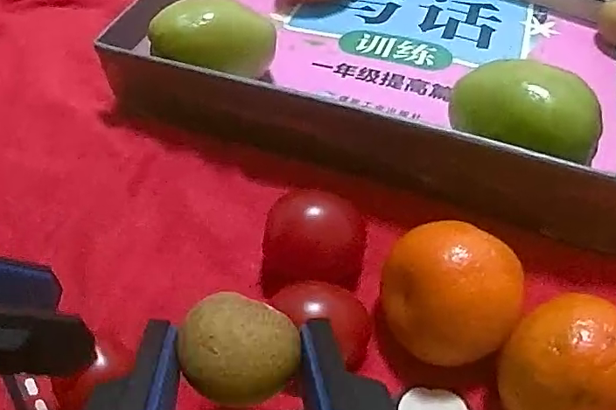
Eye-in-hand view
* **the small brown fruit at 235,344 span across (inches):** 1.0
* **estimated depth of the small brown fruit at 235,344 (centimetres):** 10.9
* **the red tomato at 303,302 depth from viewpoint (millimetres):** 148
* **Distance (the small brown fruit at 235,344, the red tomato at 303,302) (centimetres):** 4.3
